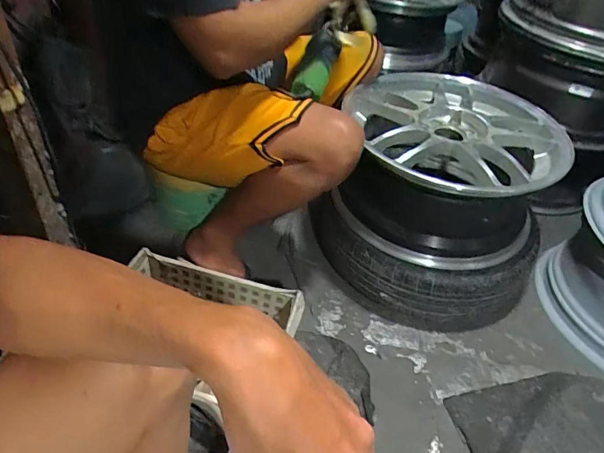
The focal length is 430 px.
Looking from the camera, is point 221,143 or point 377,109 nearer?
point 221,143

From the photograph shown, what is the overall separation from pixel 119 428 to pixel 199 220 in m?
0.800

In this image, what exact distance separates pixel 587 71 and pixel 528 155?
0.320m

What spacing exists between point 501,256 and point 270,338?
768mm

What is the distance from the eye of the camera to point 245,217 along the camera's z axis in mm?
1029

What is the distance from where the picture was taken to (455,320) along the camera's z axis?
912 mm

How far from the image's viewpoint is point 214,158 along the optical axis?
30.68 inches

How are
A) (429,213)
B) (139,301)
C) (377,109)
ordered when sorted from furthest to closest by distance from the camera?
1. (377,109)
2. (429,213)
3. (139,301)

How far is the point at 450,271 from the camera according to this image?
860 mm

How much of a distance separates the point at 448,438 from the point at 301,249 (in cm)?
51.7

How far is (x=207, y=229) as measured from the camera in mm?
1057

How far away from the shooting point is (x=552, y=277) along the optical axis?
1.025m

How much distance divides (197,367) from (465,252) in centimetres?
73.6

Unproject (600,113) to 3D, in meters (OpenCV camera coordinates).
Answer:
(0.745, -0.282, 1.078)

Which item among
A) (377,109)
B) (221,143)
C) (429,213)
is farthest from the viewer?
(377,109)

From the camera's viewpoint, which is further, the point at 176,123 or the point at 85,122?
the point at 85,122

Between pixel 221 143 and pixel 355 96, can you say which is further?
pixel 355 96

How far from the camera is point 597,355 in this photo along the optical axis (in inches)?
35.82

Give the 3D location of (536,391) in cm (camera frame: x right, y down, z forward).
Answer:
(45.9, 32.3, 84.7)

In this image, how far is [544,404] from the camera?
0.828 metres

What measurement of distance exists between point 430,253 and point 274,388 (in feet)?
2.257

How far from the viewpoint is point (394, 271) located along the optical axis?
2.852 feet

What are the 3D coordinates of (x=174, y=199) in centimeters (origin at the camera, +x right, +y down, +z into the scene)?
(-32.6, -6.8, 110.3)
